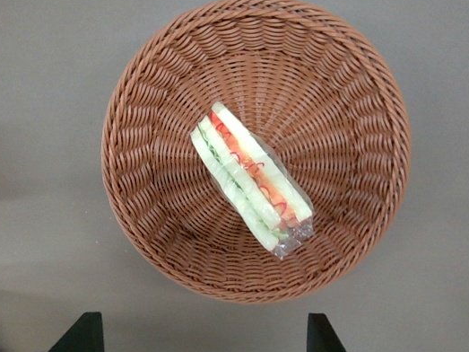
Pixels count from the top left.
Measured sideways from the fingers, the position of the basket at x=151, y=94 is 6.7 cm left.
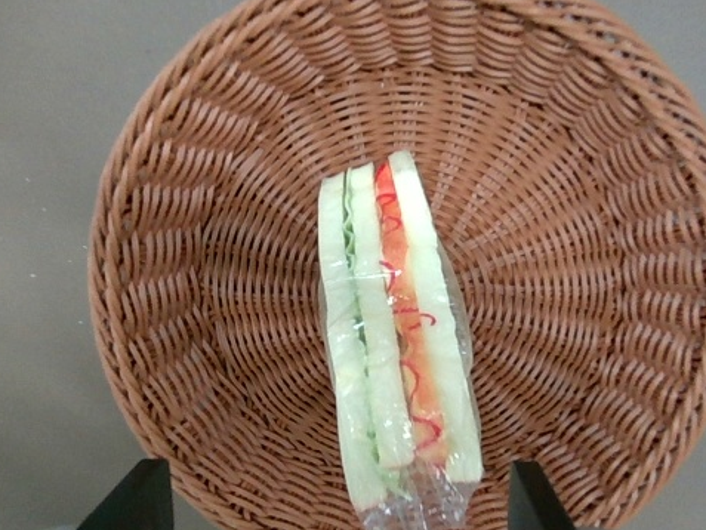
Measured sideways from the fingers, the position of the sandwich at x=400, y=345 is 1.7 cm right.
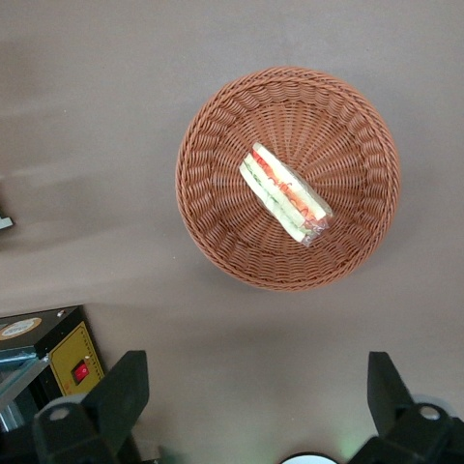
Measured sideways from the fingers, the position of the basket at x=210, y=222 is 9.6 cm left.
